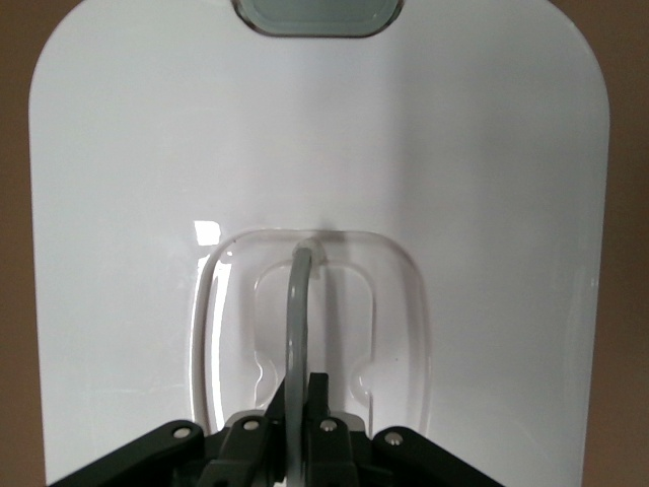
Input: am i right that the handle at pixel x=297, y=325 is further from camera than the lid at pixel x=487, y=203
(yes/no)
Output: No.
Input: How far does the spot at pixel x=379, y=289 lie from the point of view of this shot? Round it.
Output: 0.23 m.
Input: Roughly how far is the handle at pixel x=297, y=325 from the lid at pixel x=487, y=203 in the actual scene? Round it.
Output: 0.13 m.
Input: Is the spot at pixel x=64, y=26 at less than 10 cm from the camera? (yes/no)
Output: No.
